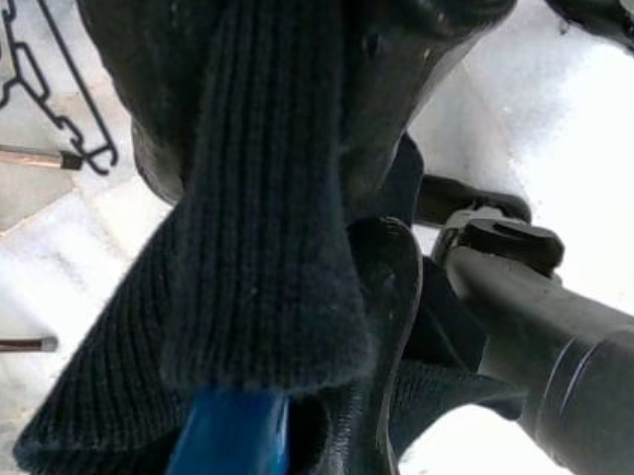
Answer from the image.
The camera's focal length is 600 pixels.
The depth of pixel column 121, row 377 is 64 millimetres.
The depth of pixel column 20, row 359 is 966 millimetres.
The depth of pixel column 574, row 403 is 271 millimetres.
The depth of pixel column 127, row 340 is 66 millimetres.
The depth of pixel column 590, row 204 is 786 millimetres.
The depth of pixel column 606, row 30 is 689 millimetres.
